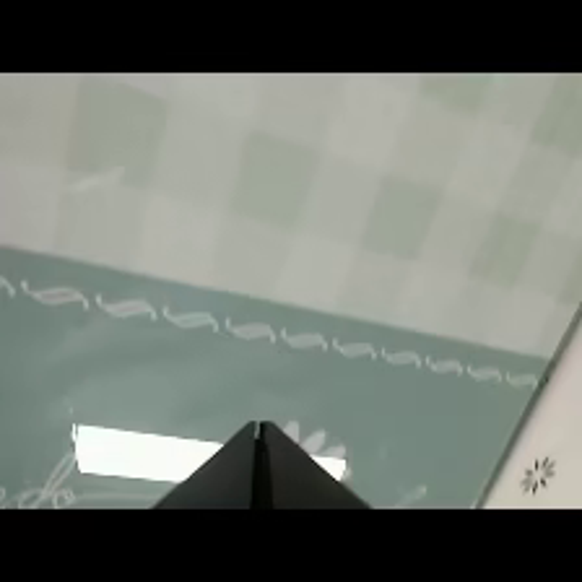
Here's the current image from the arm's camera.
Operator: How far off is the point at (146, 141) from the point at (63, 120)? Report lengths in cm.
Robot: about 3.9 centimeters
Operator: I'd like the distance from the camera to the point at (146, 141). Report lengths in cm.
Robot: about 29.2 centimeters
Operator: What depth does the camera see the point at (507, 396) at? Report lengths in cm.
Robot: about 46.5 centimeters
Operator: Tell me which of the point at (63, 120) and the point at (84, 476) sits nearer to the lens.
Robot: the point at (63, 120)
